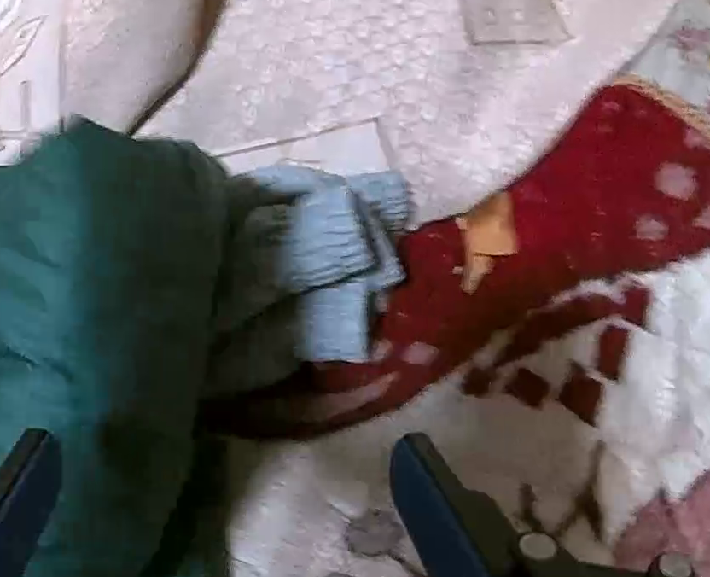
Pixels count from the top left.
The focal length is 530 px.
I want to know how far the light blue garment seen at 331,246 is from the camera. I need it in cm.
24.0 cm

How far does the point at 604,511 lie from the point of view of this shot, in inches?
8.0 in

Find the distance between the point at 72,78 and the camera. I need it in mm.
282 mm

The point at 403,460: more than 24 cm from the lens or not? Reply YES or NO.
NO

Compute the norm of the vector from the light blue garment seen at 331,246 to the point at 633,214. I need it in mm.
157 mm

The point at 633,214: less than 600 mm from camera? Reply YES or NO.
YES

